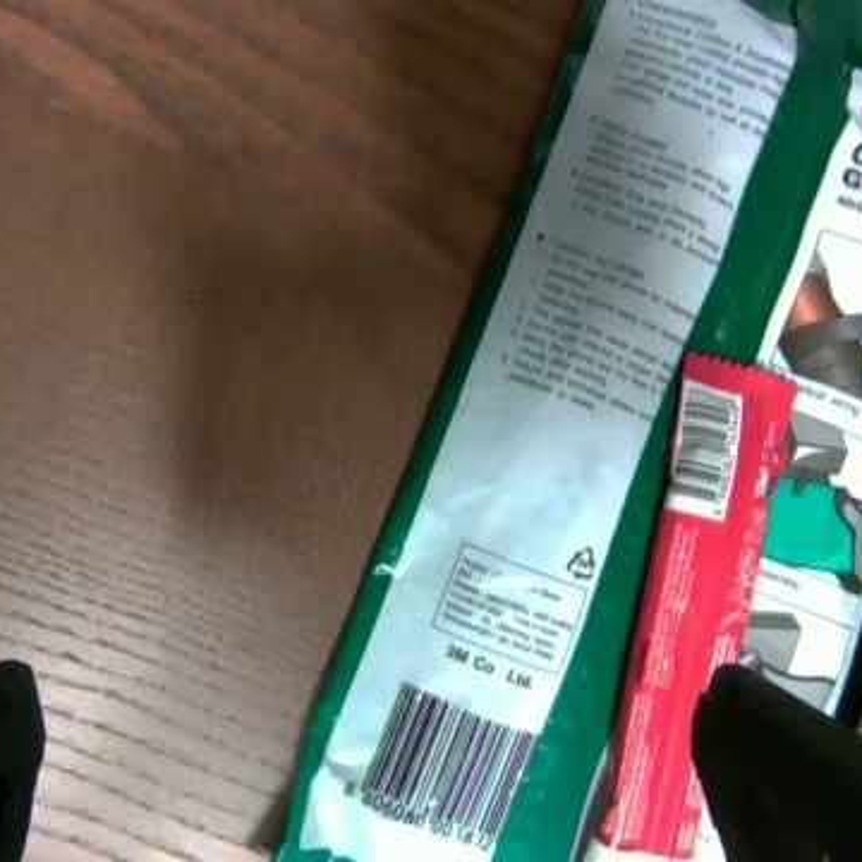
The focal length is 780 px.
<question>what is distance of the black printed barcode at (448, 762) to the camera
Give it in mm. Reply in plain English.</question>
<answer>The distance from the camera to the black printed barcode at (448, 762) is 191mm.</answer>
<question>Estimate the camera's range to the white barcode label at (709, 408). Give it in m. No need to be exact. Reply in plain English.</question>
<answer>The white barcode label at (709, 408) lies at roughly 0.19m from the camera.</answer>
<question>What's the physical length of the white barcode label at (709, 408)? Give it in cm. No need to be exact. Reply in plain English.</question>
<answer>Taking its longest dimension, the white barcode label at (709, 408) measures about 3cm.</answer>
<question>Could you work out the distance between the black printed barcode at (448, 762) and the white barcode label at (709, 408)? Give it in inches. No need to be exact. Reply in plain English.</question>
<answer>The distance separating the black printed barcode at (448, 762) and the white barcode label at (709, 408) is roughly 4in.</answer>
